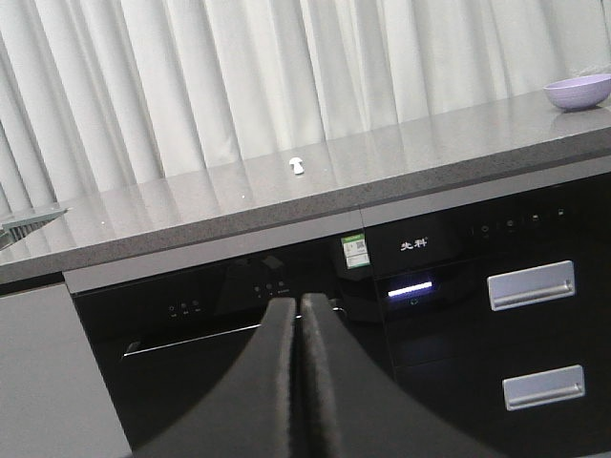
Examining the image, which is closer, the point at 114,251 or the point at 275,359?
the point at 275,359

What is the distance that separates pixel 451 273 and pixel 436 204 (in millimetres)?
146

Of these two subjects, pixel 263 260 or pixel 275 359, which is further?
pixel 263 260

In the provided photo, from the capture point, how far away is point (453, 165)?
85.6cm

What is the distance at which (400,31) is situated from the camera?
54.95 inches

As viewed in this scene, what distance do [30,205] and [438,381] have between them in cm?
136.3

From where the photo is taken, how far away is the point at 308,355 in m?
0.101

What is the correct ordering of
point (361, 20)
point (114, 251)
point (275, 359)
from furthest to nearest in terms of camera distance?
point (361, 20), point (114, 251), point (275, 359)

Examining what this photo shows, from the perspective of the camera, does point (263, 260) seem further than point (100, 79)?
No

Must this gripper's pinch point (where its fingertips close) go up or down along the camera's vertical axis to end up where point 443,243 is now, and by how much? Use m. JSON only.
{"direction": "down", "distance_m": 0.036}

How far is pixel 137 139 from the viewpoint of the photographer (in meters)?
1.519

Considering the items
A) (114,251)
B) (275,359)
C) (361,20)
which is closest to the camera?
(275,359)

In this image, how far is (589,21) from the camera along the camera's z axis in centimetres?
139.7

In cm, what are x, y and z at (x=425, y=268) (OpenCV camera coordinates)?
(25.8, 11.6, 92.7)

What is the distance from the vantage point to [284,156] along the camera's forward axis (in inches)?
54.35

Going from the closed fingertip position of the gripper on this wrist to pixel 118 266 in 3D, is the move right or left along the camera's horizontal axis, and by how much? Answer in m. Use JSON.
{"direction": "left", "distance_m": 0.337}

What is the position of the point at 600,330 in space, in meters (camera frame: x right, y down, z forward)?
(0.621, 0.244, 0.961)

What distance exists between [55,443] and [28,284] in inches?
14.21

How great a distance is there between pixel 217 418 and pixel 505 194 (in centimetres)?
91.1

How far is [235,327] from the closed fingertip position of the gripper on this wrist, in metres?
0.860

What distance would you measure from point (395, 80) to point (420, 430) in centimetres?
146.7

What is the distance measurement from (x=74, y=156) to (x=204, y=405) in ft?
5.430

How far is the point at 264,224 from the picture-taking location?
89.7 cm

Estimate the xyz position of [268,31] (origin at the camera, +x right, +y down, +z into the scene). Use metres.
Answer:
(-0.072, -0.527, 1.405)

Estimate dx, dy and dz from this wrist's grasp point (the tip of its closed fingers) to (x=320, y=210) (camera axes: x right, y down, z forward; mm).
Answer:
(51, -28, 765)

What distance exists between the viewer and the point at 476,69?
1.431m

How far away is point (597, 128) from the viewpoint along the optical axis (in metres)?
0.840
